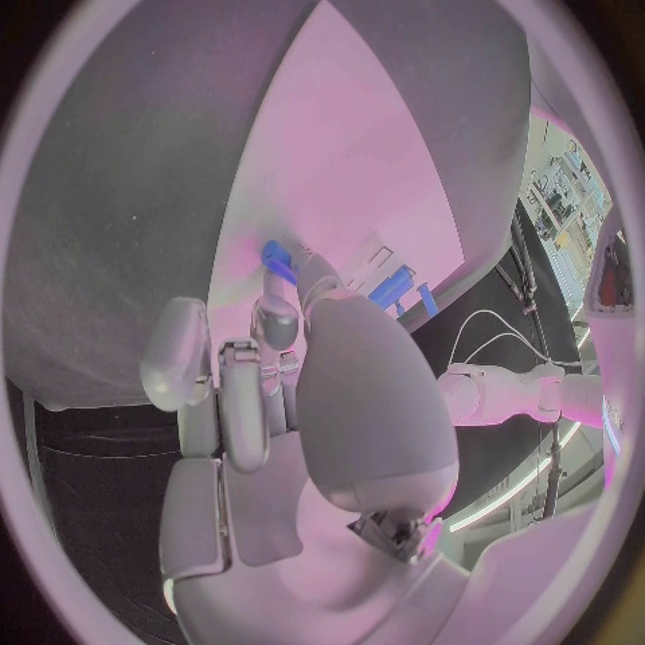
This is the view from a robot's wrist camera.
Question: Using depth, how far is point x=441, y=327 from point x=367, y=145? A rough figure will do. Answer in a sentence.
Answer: The distance of point x=441, y=327 from point x=367, y=145 is about 748 millimeters.

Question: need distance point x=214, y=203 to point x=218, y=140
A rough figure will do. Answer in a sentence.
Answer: The estimated distance from point x=218, y=140 to point x=214, y=203 is 28 millimeters.

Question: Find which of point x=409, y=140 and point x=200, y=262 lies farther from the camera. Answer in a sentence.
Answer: Of point x=409, y=140 and point x=200, y=262, the camera is farther from point x=200, y=262.

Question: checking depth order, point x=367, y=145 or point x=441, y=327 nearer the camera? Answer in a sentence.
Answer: Between point x=367, y=145 and point x=441, y=327, the one that comes first in depth is point x=367, y=145.

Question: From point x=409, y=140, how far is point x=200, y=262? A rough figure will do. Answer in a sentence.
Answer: From point x=409, y=140 to point x=200, y=262 it is 144 millimeters.

